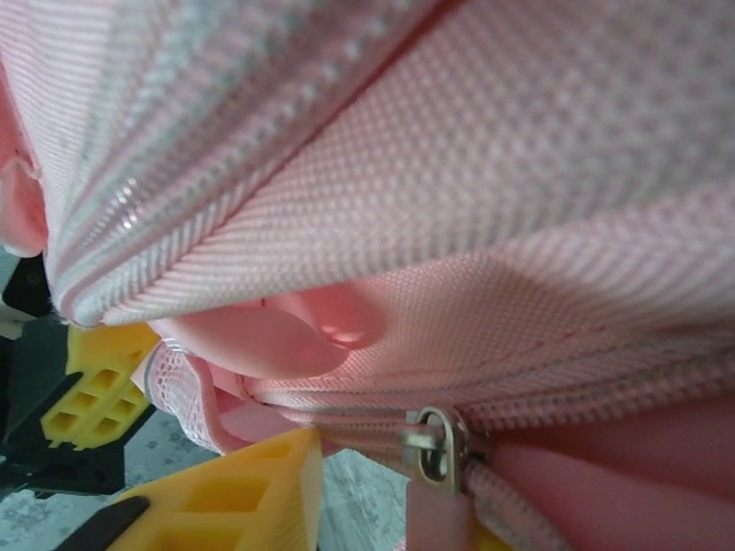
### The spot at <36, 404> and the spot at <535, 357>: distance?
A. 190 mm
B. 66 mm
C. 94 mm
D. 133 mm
A

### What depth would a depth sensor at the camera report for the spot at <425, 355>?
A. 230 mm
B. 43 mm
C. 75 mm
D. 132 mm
C

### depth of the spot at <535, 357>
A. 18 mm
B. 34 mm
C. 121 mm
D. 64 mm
D

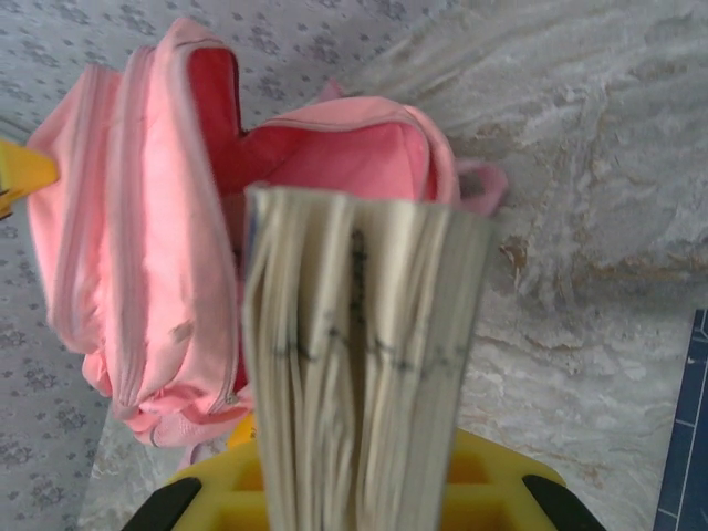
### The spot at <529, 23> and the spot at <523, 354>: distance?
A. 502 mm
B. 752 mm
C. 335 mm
C

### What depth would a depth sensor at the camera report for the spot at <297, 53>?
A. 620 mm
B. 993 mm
A

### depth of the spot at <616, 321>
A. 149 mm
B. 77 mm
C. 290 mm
C

